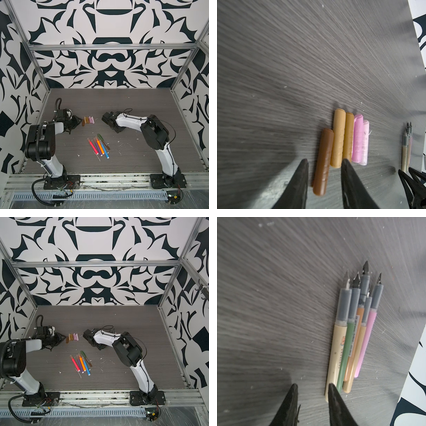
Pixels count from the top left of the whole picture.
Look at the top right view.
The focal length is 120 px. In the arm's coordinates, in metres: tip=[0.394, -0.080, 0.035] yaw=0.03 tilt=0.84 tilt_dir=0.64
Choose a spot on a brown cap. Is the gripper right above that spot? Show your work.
Brown cap: at (324, 144)
Where the gripper would land: (307, 157)
Error right in the image ≈ 0.013 m
Error up in the image ≈ 0.011 m
Image right, in the arm's axes = (cos(yaw), sin(yaw)) = (cos(0.03), sin(0.03)) = (1.000, 0.030)
Image up, in the arm's axes = (-sin(yaw), cos(yaw)) = (-0.030, 1.000)
Move = error right × image right + error up × image up = 0.013 × (1.000, 0.030) + 0.011 × (-0.030, 1.000) = (0.013, 0.011) m
New position = tip + move = (0.394, -0.080) + (0.013, 0.011) = (0.407, -0.069) m
Distance to move = √(0.013² + 0.011²) = 0.017 m
Lined up (within 0.02 m)? 0.017 < 0.02, so yes
